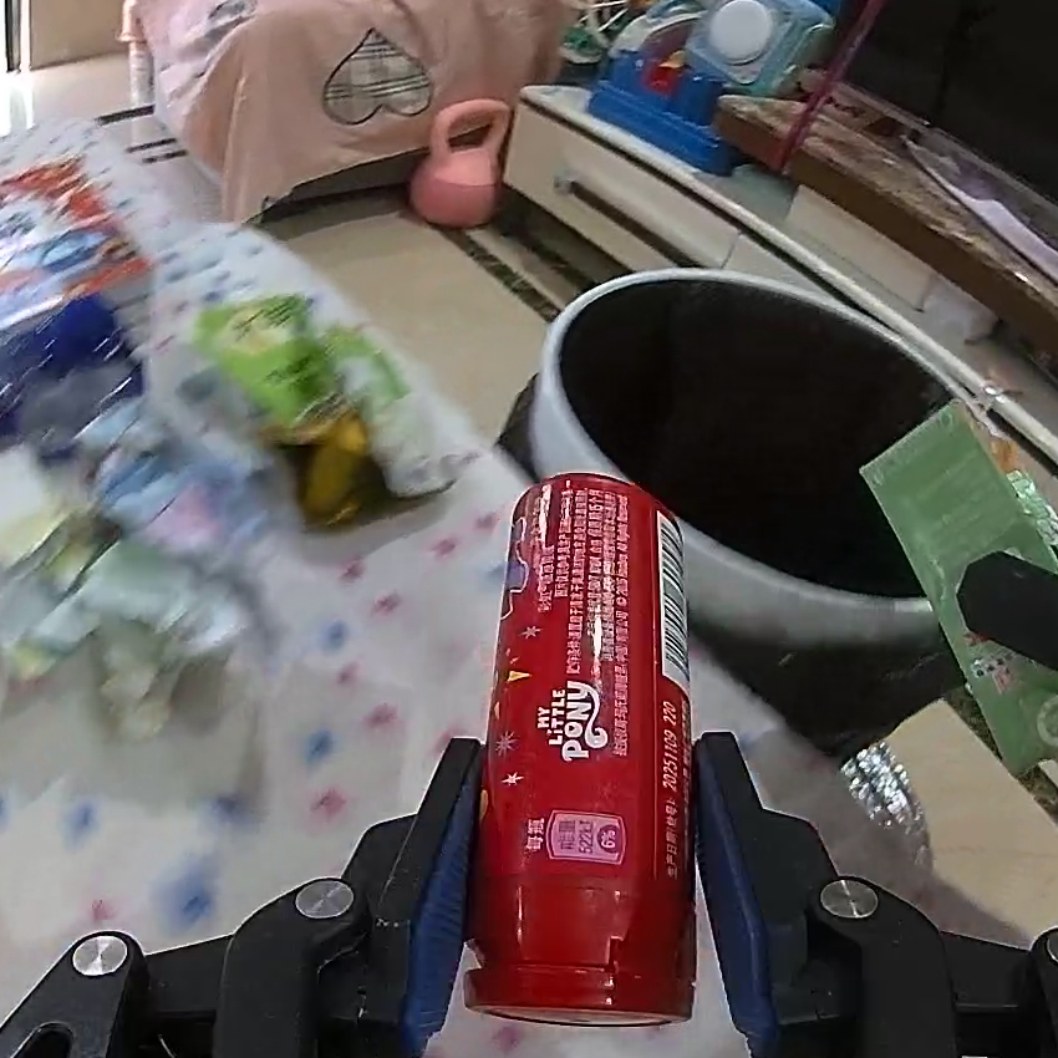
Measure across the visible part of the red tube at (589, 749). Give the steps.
Physical size ≈ 2.9 cm
Opposite edges: (489, 746), (688, 753)
Size in the image = √((688 − 489)² + (753 − 746)²) = 199 px
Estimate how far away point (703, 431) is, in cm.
38.7
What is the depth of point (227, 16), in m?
1.002
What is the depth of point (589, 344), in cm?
30.9
